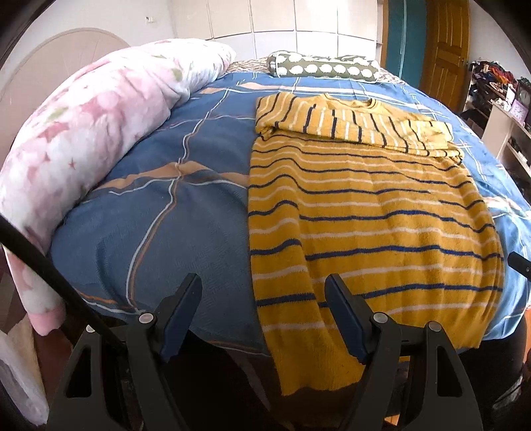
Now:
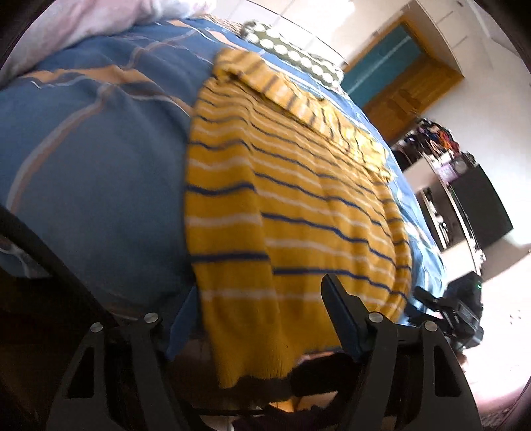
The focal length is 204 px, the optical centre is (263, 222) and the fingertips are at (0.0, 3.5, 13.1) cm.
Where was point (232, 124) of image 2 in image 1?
[277, 185]
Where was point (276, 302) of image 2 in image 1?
[324, 330]
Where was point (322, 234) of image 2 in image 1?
[380, 256]
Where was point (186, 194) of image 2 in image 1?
[250, 257]
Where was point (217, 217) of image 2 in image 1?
[273, 271]
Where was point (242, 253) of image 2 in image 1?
[292, 295]
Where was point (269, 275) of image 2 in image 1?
[315, 310]
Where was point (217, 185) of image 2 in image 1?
[271, 245]
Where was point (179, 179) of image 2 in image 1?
[245, 245]
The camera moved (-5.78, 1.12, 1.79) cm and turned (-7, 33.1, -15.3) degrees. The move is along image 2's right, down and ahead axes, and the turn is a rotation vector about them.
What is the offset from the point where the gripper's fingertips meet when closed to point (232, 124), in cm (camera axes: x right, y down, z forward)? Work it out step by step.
In image 1: (277, 185)
Lens distortion: small
Without the rotation = (277, 185) rotated by (7, -33.1, 15.3) degrees = (165, 140)
Shift in x = 165 - 232 = -67 px
Pixels from centre = 165 - 263 = -98 px
Depth = (focal length * move right - pixels from centre * move ahead) / shift = (204 * (-5.78) - (-98) * 1.79) / (-67) = (-1179.12 - (-175.42)) / (-67) = -1003.7 / (-67) = 15.0 cm
Right of the camera ≈ -2.5 cm
Down from the camera ≈ -8.0 cm
From the fingertips = (right, down, depth) - fingertips = (-2.5, -8.0, 15.0) - (0.0, 3.5, 13.1) = (-2.5, -11.5, 1.9) cm
Between the fingers? no
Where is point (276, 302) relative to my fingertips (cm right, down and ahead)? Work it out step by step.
In image 1: (324, 330)
Lens distortion: noticeable, but triangulation still works here
Without the rotation = (324, 330) rotated by (7, -33.1, 15.3) degrees = (177, 299)
Shift in x = 177 - 276 = -99 px
Pixels from centre = 177 - 263 = -86 px
Depth = (focal length * move right - pixels from centre * move ahead) / shift = (204 * (-5.78) - (-86) * 1.79) / (-99) = (-1179.12 - (-153.94)) / (-99) = -1025.18 / (-99) = 10.4 cm
Right of the camera ≈ 0.7 cm
Down from the camera ≈ 4.3 cm
From the fingertips = (right, down, depth) - fingertips = (0.7, 4.3, 10.4) - (0.0, 3.5, 13.1) = (0.7, 0.8, -2.7) cm
Between the fingers? maybe
